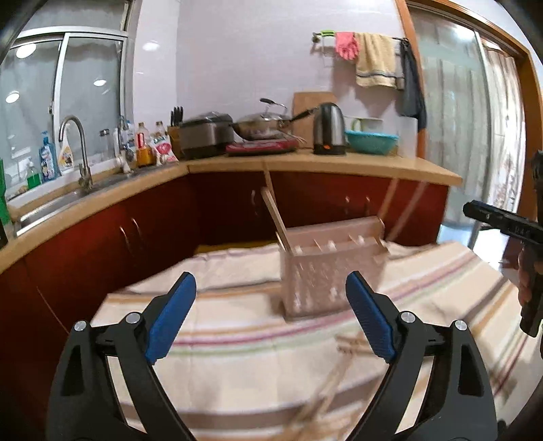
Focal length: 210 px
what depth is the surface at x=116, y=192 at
The camera is 21.0 in from the surface at x=116, y=192.
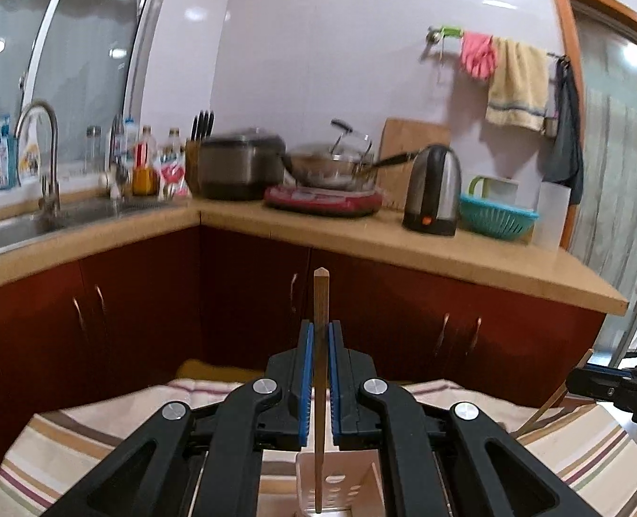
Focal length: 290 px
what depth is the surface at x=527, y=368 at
The camera is 19.9 in from the surface at x=527, y=368.
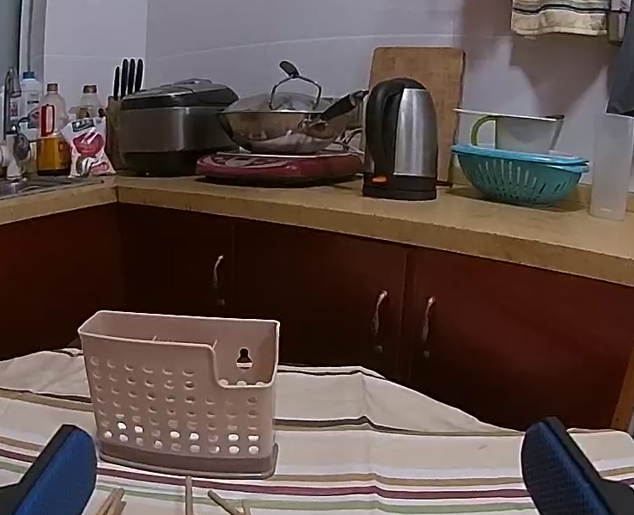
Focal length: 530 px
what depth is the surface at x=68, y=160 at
The camera is 53.5 in from the surface at x=68, y=160.
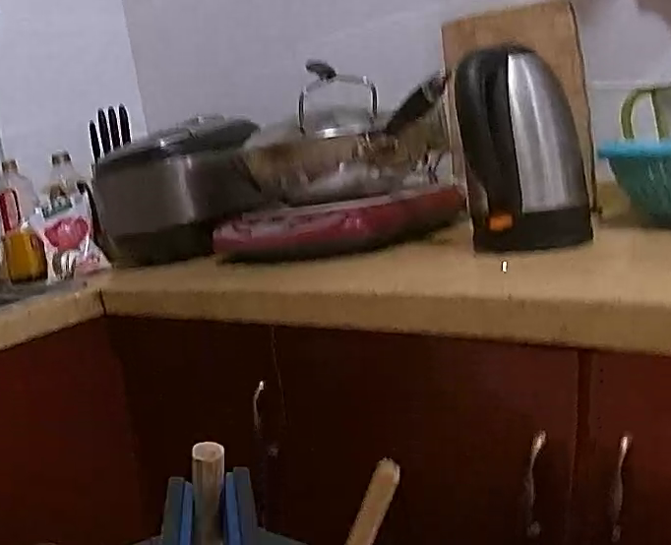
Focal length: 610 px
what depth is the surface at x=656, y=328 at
The camera is 16.1 in from the surface at x=656, y=328.
